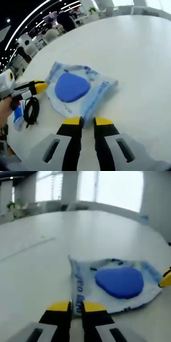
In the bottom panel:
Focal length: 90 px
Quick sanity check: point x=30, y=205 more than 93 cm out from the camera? yep
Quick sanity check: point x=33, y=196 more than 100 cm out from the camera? yep
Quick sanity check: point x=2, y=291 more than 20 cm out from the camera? nope
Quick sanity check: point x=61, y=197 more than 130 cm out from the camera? yep
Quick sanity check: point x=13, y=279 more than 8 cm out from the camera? yep
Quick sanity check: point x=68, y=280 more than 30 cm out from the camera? nope
